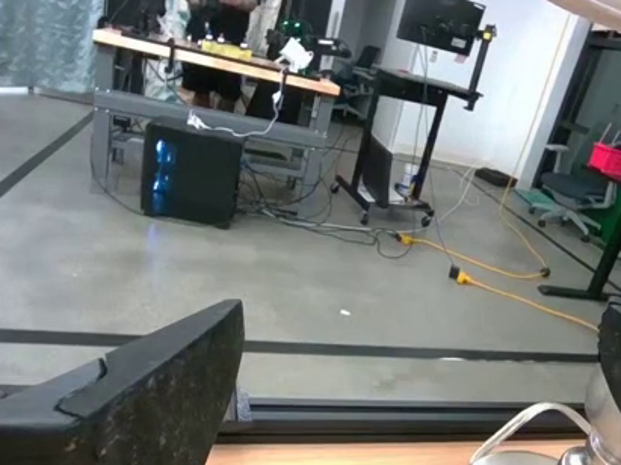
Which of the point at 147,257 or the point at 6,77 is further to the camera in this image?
the point at 6,77

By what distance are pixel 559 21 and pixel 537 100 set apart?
66.3 cm

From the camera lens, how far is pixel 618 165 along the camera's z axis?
2269mm

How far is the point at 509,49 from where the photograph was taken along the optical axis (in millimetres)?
4080

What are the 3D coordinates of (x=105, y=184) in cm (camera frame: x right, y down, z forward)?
(-111.1, -26.0, 285.6)

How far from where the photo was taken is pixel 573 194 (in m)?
3.29

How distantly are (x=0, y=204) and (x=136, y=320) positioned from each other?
3.621 feet

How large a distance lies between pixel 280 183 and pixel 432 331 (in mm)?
1776

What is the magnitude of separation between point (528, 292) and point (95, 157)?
244.8 centimetres

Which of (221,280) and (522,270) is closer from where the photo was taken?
(221,280)

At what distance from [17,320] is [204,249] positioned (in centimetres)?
83.5

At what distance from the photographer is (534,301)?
8.173ft

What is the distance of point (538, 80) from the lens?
4.10 meters

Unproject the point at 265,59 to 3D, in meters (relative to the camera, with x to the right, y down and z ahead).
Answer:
(-0.201, -0.800, 2.320)

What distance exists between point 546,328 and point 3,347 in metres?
2.14

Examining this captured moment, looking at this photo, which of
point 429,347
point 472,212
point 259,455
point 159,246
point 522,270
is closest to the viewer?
point 259,455

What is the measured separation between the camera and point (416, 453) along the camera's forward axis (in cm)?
30.9

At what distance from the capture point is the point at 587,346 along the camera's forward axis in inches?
84.19

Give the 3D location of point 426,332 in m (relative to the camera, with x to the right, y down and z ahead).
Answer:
(0.492, 0.424, 2.011)

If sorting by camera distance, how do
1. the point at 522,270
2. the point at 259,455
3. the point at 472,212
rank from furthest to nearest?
the point at 472,212
the point at 522,270
the point at 259,455

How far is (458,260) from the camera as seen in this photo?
2807 mm

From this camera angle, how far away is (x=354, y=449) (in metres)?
0.30

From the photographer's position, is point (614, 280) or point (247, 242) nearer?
point (247, 242)
